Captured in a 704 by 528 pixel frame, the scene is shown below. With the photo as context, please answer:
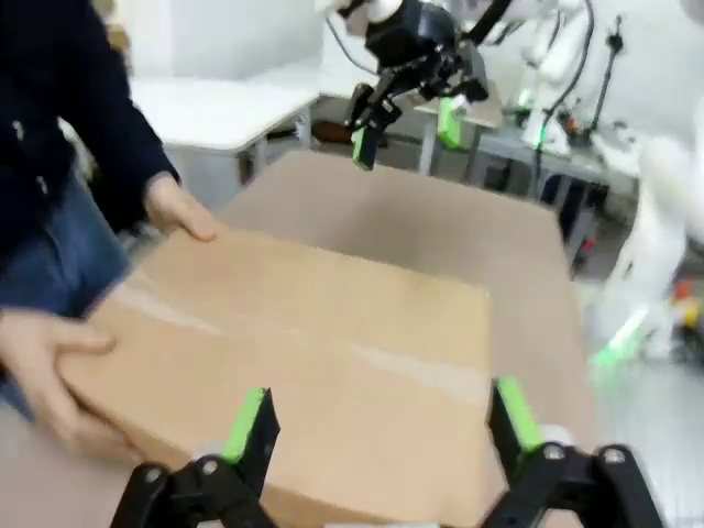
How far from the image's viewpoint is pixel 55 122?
0.386 metres

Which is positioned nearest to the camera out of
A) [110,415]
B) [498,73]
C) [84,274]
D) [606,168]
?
[110,415]

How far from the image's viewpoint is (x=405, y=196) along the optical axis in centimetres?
71.9

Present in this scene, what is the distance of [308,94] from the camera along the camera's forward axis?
121.6 centimetres

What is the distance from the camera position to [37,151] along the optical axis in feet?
1.184

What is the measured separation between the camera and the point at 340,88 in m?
1.515

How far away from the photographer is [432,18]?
0.973 ft

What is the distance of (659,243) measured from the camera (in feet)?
1.766

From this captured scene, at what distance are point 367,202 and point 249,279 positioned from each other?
14.61 inches

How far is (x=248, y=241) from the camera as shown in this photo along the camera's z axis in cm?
40.3

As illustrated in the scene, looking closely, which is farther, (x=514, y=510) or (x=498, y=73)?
(x=498, y=73)

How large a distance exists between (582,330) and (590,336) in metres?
0.200

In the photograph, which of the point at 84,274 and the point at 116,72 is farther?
the point at 84,274

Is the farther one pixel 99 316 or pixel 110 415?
pixel 99 316

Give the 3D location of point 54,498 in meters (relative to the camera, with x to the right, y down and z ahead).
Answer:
(-0.298, 0.209, 0.262)

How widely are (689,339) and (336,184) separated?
0.813 metres

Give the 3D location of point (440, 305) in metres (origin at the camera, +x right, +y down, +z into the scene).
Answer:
(0.073, 0.019, 0.352)

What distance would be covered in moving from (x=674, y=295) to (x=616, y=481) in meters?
0.861

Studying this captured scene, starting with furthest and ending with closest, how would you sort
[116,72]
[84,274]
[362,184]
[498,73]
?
1. [498,73]
2. [362,184]
3. [84,274]
4. [116,72]

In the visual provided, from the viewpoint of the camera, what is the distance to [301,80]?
1.616m

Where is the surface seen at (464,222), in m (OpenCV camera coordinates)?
(0.182, -0.106, 0.666)

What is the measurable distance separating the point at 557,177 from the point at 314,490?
198.3 centimetres

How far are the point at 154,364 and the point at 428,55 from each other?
1.118ft
